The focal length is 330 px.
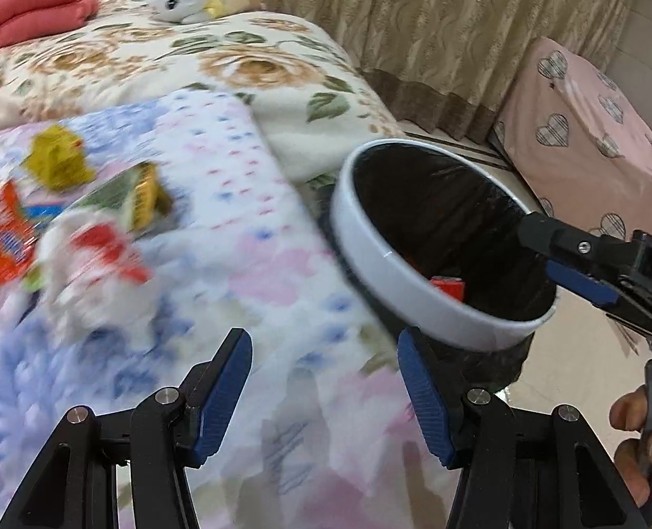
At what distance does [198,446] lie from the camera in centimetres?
6.4

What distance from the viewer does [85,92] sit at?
31.5cm

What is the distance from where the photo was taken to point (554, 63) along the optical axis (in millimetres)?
1125

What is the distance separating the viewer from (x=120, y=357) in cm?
13.9

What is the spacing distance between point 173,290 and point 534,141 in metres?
1.786

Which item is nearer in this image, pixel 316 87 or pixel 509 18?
pixel 316 87

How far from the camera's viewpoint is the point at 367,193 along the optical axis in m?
0.278

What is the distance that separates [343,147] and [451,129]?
1547 mm

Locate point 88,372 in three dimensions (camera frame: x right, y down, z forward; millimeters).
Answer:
(-120, 57, 127)

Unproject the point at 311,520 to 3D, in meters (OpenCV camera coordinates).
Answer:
(-0.006, 0.115, 0.112)

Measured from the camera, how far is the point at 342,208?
0.674ft

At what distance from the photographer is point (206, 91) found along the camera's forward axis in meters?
0.342

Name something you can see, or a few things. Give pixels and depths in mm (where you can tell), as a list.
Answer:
- white-rimmed trash bin (379,252): 178 mm
- plush rabbit (184,3): 492 mm
- rose-print quilt (178,62): 367 mm
- pastel blanket (242,232): 207 mm
- pink heart-print cushion (596,126)

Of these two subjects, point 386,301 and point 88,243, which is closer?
point 88,243

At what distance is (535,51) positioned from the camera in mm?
1211

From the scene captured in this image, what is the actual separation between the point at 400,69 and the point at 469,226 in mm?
1428

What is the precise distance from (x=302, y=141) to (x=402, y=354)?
0.355 metres

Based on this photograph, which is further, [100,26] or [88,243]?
[100,26]
